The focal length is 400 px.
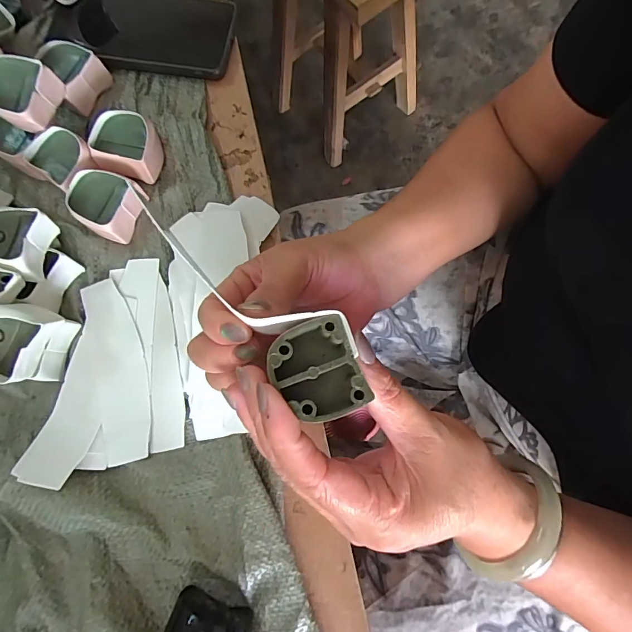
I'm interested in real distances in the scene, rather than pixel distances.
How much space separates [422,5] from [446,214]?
1252 mm

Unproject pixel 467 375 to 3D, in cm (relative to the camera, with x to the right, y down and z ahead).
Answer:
(15.7, 6.2, 42.0)

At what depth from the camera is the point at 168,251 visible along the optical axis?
31.4cm

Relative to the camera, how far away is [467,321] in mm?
421

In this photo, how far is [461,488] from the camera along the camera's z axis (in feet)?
0.616

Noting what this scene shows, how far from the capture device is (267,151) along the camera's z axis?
1.120 meters

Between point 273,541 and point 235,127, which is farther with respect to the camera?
point 235,127

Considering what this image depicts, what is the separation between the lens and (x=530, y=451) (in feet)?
1.190

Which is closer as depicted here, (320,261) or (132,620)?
(320,261)

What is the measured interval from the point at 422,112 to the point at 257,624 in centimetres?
121.0

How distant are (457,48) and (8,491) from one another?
1397 mm

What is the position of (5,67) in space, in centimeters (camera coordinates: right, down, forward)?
(-23.0, -18.4, 29.9)

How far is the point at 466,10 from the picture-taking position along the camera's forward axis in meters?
1.200

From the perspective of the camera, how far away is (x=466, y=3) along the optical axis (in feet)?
3.962

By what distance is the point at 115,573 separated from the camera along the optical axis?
261mm

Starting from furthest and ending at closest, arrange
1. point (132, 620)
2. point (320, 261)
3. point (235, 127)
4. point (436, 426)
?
point (235, 127) > point (132, 620) > point (320, 261) > point (436, 426)

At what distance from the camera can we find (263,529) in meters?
0.256

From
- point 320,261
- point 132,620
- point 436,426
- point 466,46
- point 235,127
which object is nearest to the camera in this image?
point 436,426

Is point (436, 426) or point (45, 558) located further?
point (45, 558)

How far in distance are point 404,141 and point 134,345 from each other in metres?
1.031

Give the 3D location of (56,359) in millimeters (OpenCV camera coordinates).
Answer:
(-187, 32, 291)

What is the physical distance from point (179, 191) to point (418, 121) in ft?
3.293

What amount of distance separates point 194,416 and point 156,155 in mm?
204
